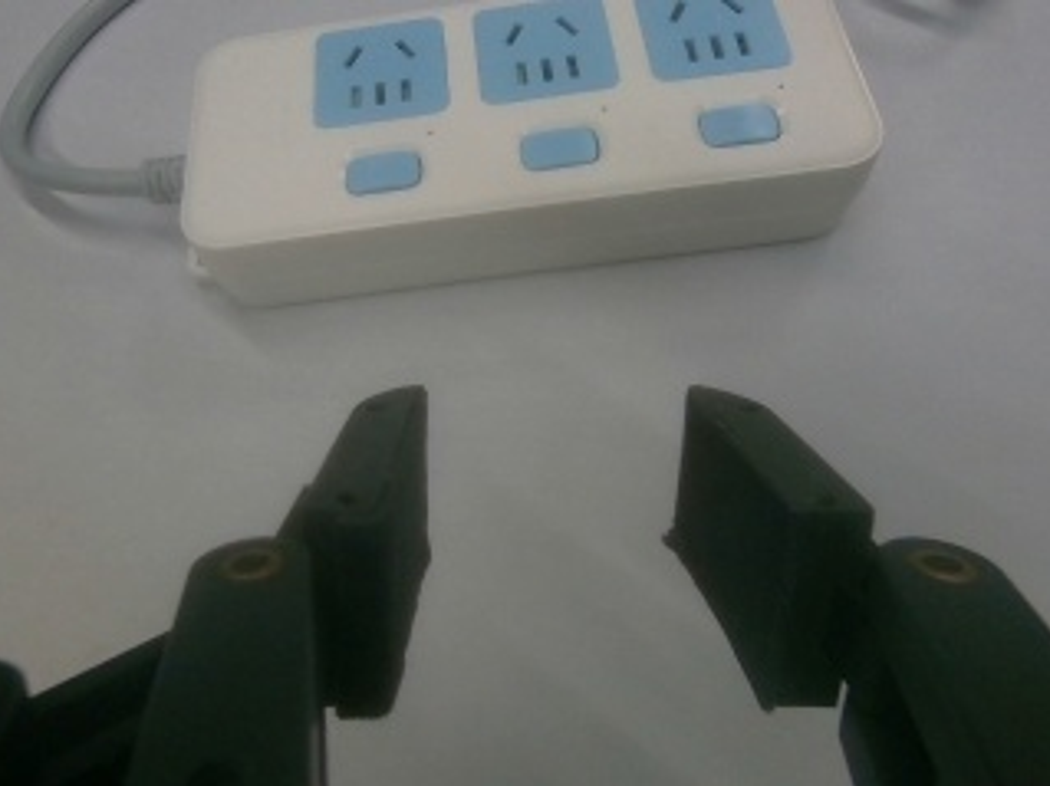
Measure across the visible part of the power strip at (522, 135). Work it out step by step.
Actual span ≈ 16.4 cm
Edge pixels: (190, 177), (866, 92)
Span in pixels = √((866 − 190)² + (177 − 92)²) = 681 px
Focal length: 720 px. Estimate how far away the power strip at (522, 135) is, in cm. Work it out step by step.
Distance from the camera = focal length × actual span / span in pixels = 720 × 16.4 / 681 = 17.3 cm
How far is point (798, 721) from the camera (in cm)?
14.4
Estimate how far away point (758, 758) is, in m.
0.14
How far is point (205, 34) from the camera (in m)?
0.24
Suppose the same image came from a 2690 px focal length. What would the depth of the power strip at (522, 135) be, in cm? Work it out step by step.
Distance from the camera = focal length × actual span / span in pixels = 2690 × 16.4 / 681 = 64.8 cm
